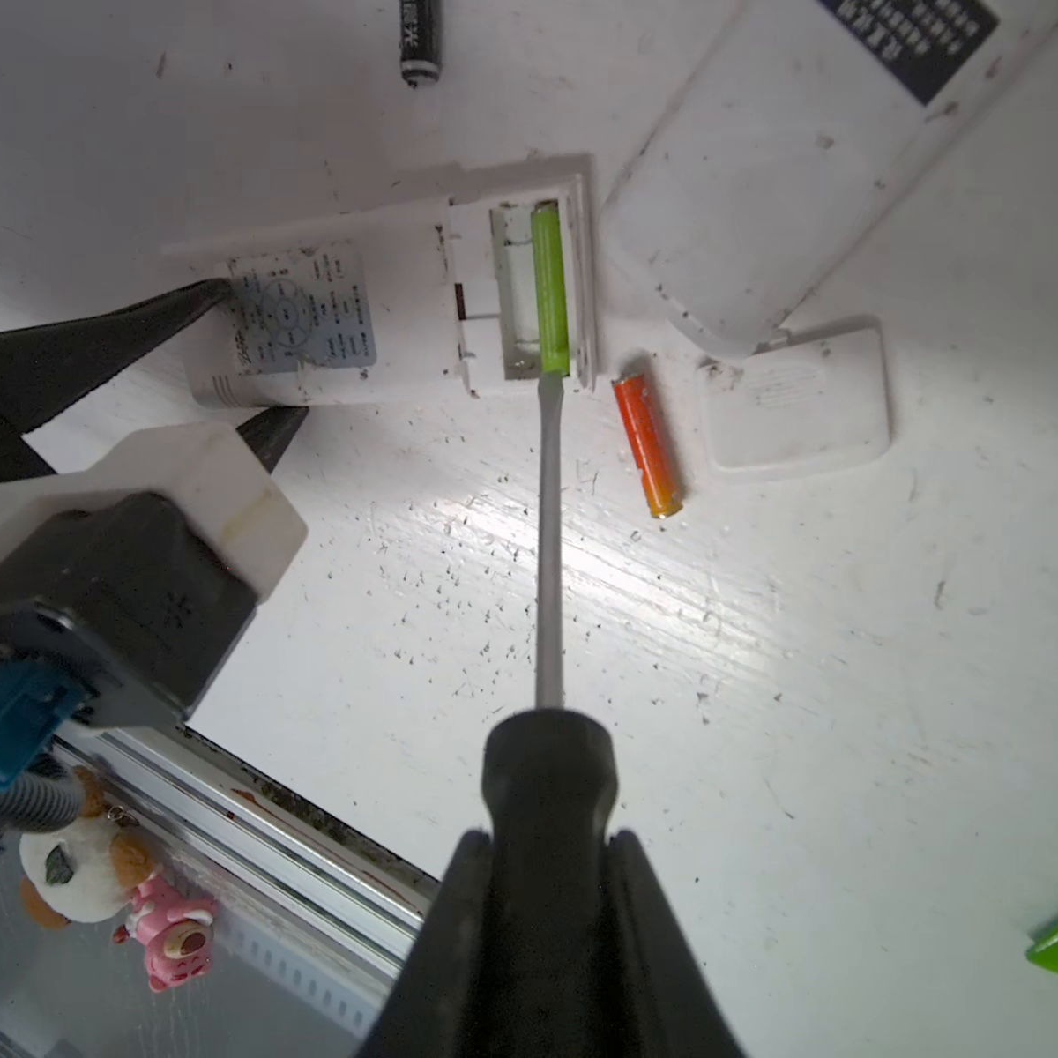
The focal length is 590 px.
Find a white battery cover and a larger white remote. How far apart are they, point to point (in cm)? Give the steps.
White battery cover: at (795, 404), depth ≈ 16.5 cm
Larger white remote: at (786, 175), depth ≈ 13.8 cm
Offset in the image plane ≈ 4.7 cm
Depth offset = 16.5 - 13.8 = 2.7 cm
Distance = sqrt(offset in the image plane^2 + depth offset^2) = sqrt(4.7^2 + 2.7^2) = 5.4 cm
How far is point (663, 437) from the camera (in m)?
0.185
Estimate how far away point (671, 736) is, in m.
0.221
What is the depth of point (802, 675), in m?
0.196
